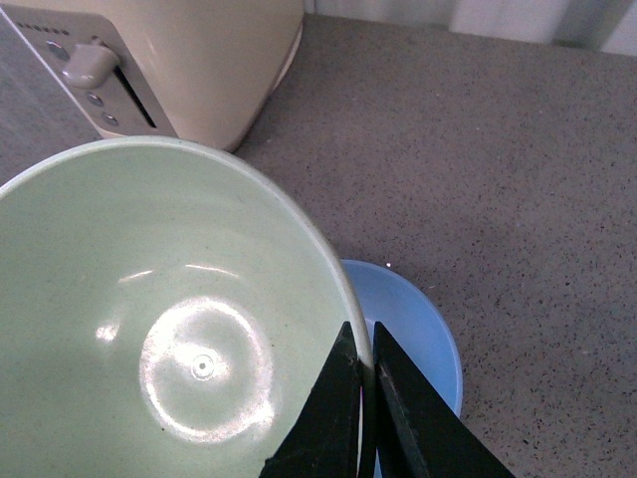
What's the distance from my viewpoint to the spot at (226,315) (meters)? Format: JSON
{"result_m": 0.144}

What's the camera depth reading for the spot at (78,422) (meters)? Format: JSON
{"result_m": 0.138}

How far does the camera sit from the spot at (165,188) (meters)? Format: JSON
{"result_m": 0.120}

